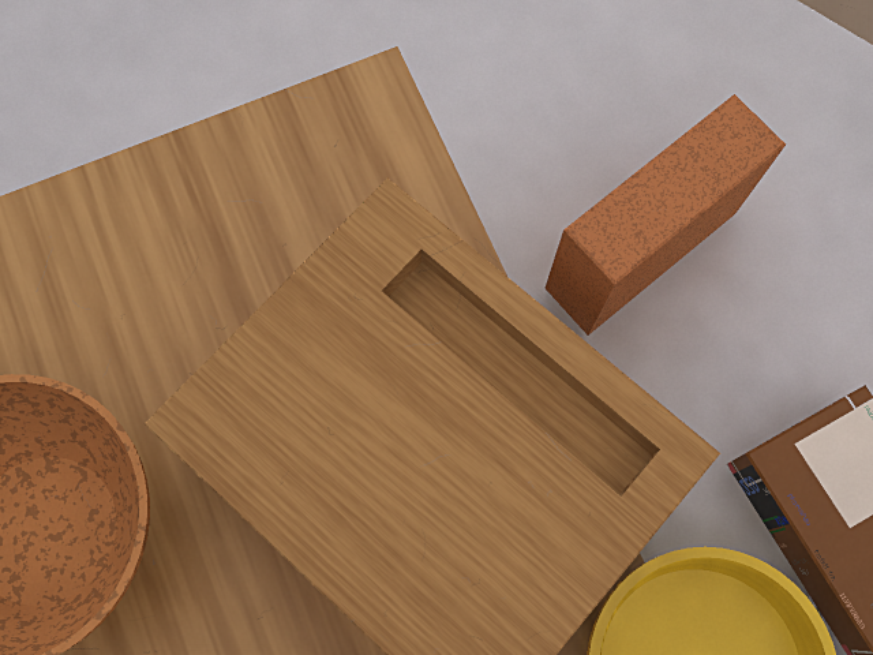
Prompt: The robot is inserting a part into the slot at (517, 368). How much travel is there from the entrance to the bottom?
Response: 0.4 inches

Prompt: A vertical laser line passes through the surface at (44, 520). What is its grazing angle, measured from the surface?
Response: 90°

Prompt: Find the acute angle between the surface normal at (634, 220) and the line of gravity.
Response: 0°

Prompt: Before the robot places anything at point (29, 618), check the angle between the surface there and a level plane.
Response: 53°

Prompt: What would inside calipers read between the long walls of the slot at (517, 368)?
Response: 0.7 inches

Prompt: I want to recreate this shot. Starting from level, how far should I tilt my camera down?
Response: 74°

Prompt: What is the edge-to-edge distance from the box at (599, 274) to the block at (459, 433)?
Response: 0.8 inches

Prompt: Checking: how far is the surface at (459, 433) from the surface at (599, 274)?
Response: 2.6 inches

